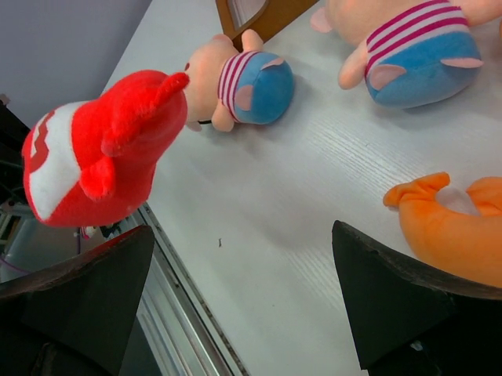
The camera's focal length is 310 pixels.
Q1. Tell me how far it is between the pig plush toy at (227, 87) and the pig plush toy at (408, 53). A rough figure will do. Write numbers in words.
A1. Twenty centimetres

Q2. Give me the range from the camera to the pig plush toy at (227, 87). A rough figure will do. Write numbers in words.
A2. Thirty-eight centimetres

